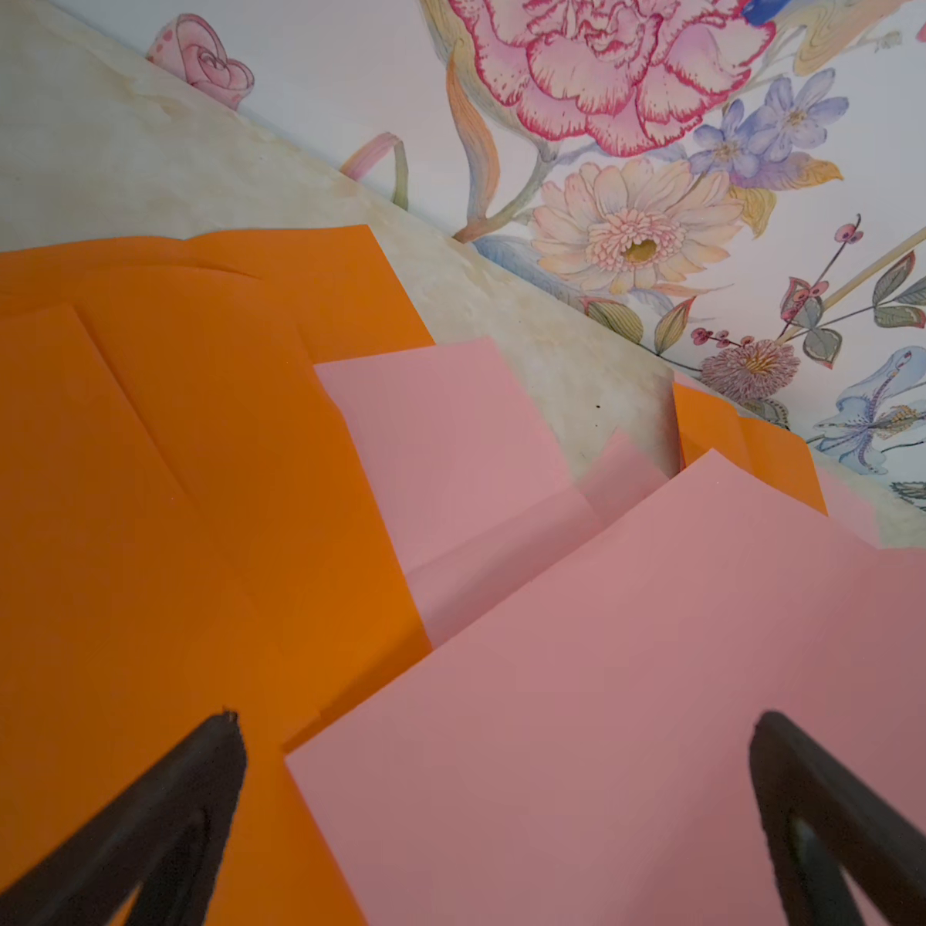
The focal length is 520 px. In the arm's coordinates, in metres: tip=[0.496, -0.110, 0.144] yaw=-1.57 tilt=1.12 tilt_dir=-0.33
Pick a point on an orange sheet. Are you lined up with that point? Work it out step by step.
Orange sheet: at (5, 522)
Spot straight below the gripper: (310, 767)
Gap right in the picture ~ -0.107 m
Gap up in the picture ~ 0.061 m
Picture right, in the arm's axes = (cos(yaw), sin(yaw)) = (cos(-1.57), sin(-1.57)) = (0.001, -1.000)
Picture up, in the arm's axes = (-sin(yaw), cos(yaw)) = (1.000, 0.001)
Move = gap right * picture right + gap up * picture up = -0.107 * (0.001, -1.000) + 0.061 * (1.000, 0.001) = (0.061, 0.107) m
Goal = tip + move = (0.496, -0.110) + (0.061, 0.107) = (0.557, -0.003) m
Length of the move = sqrt(0.061**2 + 0.107**2) = 0.123 m
Lined up (within 0.02 m)? 0.123 >= 0.02, so no
